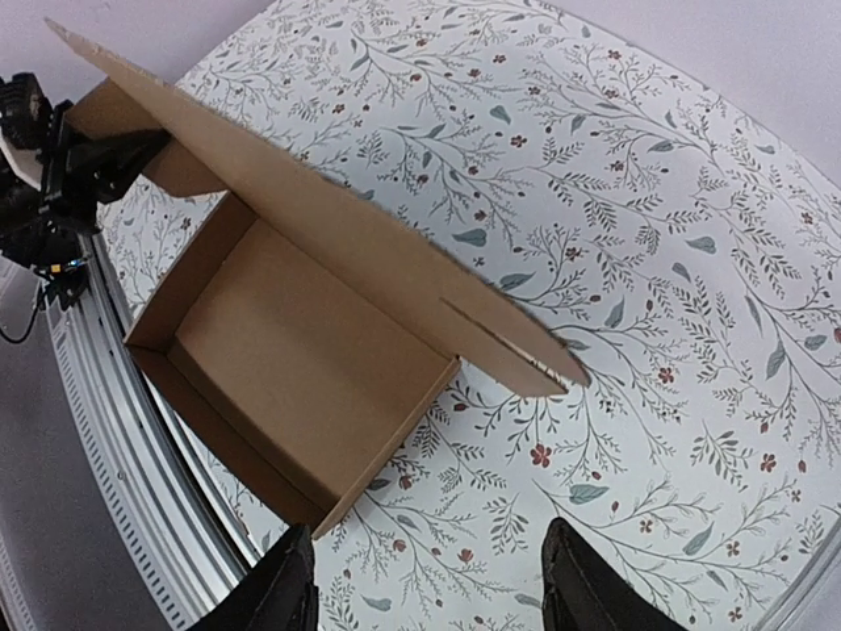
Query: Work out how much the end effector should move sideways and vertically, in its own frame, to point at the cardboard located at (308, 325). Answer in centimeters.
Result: Left 10.8 centimeters; down 9.8 centimeters
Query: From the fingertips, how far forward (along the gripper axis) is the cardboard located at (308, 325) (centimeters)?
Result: 31.3 centimeters
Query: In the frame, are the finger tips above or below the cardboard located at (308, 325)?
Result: Below
